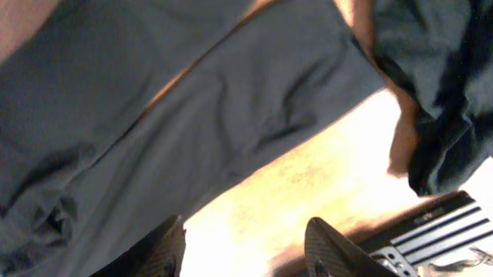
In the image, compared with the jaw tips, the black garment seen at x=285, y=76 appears higher.
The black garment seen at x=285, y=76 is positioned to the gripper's right.
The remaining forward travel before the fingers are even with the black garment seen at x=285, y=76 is 19.4 cm.
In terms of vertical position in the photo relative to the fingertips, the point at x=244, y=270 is further down.
